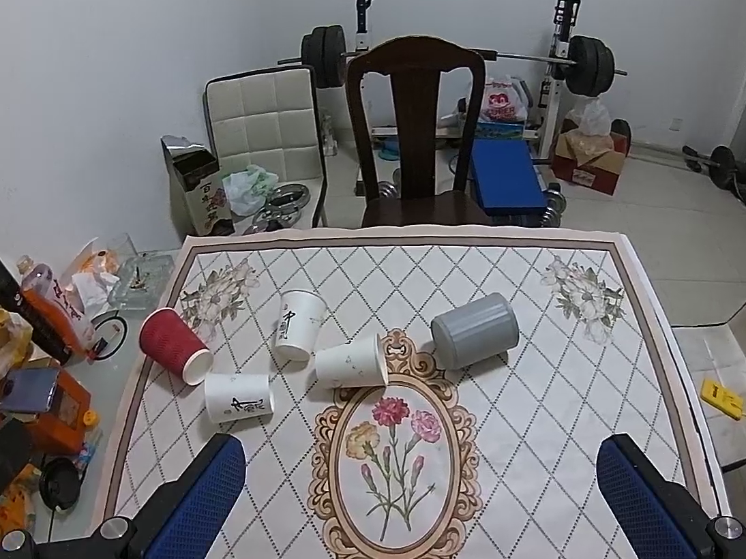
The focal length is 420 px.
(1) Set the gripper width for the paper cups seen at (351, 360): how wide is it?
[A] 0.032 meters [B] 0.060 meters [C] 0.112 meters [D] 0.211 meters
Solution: B
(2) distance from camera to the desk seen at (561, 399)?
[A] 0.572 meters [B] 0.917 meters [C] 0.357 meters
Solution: A
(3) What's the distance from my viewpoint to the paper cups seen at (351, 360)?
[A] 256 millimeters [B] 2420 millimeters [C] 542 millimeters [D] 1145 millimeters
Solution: C
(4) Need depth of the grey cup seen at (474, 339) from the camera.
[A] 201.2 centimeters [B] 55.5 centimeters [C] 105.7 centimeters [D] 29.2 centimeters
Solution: B
